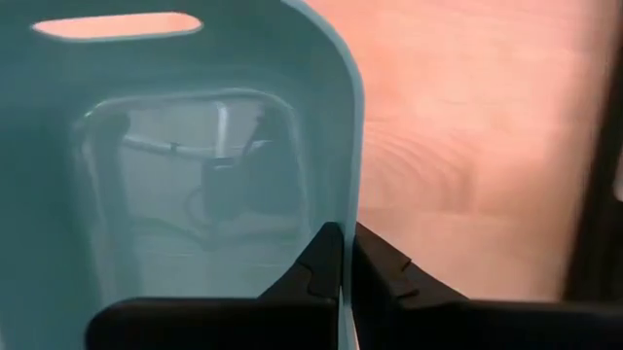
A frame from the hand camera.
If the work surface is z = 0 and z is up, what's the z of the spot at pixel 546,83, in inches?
0.0 inches
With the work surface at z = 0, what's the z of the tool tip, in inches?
2.4 inches
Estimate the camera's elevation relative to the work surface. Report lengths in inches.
6.5 inches
